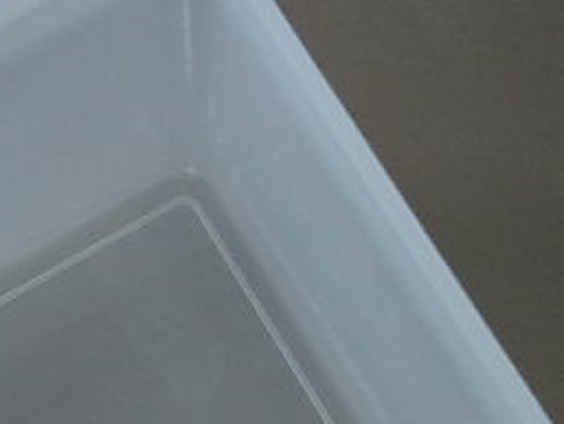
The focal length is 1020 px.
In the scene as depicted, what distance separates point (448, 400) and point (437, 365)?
0.034ft

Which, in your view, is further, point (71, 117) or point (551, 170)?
point (551, 170)

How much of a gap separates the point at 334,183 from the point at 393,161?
0.330 ft

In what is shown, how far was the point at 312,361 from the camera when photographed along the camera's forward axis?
0.865 ft

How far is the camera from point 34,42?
0.19 meters

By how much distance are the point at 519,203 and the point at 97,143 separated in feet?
0.39

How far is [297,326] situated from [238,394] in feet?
0.08

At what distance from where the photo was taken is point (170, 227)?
0.27m

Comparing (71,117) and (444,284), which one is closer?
(444,284)

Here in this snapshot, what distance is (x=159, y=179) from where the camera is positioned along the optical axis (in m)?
0.27

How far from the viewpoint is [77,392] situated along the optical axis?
0.850 ft

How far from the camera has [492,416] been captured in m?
0.17

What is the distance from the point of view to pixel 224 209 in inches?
10.81

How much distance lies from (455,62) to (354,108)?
0.106 ft

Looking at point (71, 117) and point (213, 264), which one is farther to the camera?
point (213, 264)

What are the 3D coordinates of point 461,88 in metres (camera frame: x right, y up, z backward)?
(0.050, 0.034, -0.294)

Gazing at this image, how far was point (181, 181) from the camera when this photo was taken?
274 mm

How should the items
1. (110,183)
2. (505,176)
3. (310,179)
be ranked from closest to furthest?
(310,179)
(110,183)
(505,176)

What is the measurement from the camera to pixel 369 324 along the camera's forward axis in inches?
8.62

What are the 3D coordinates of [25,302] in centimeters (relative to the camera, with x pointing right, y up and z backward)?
(-6.8, -2.4, -26.6)

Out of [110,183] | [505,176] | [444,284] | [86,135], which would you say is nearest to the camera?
[444,284]

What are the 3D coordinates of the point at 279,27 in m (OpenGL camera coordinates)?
(-0.001, 0.032, -0.184)
